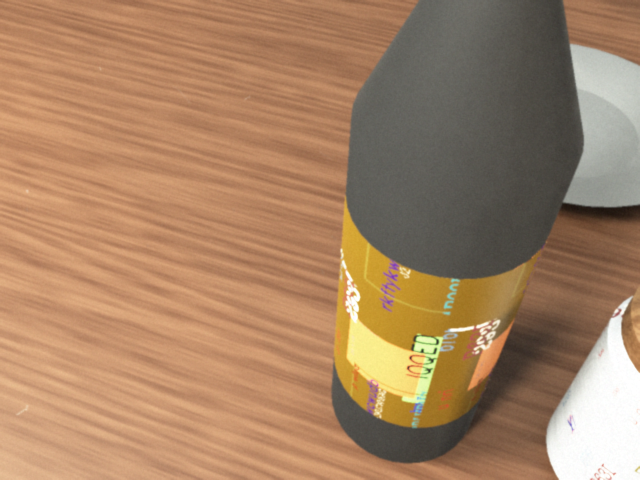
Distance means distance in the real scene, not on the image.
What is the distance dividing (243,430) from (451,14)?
0.242 meters

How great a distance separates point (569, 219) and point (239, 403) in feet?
0.816

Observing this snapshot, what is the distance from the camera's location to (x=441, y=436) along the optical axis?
1.059ft

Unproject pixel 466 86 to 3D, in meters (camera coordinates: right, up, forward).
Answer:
(0.040, 0.042, 0.187)

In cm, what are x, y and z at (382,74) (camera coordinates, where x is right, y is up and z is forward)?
(1.9, 5.1, 20.9)

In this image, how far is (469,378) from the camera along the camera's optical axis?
0.285 metres

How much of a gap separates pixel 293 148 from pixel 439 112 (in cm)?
30.7

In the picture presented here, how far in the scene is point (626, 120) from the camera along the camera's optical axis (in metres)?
0.517

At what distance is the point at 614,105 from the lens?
528mm

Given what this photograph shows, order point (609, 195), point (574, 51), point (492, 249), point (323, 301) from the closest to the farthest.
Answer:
point (492, 249)
point (323, 301)
point (609, 195)
point (574, 51)

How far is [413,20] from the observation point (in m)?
0.197

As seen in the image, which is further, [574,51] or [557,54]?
[574,51]

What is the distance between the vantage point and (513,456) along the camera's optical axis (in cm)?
34.5

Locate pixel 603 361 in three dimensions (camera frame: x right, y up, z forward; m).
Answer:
(0.115, -0.049, 0.278)

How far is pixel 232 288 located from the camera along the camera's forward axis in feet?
1.344

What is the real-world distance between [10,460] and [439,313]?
0.761ft

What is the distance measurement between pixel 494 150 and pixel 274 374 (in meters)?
0.217

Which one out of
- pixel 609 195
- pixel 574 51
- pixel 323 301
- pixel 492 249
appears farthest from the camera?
pixel 574 51

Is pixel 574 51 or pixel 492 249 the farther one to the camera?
pixel 574 51

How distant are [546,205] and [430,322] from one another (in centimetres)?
6.2

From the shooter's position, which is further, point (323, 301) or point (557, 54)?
point (323, 301)

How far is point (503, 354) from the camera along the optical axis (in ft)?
1.259

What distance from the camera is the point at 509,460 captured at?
34.3 cm
